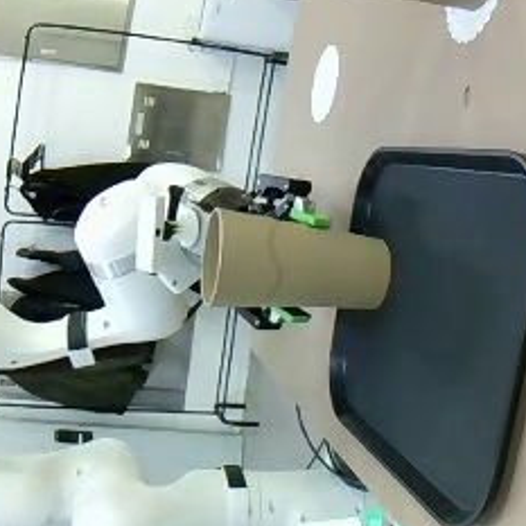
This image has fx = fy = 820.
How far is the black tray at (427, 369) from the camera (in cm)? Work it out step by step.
Physical size ≈ 26.3 cm
Opposite edges: (408, 486), (463, 152)
Apparent size = √((463 - 408)² + (486 - 152)²) = 338 px
Distance = focal length · physical size / apparent size = 820 · 26.3 / 338 = 63.8 cm
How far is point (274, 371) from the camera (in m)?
1.072
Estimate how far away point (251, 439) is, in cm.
456.4
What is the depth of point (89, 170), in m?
3.845
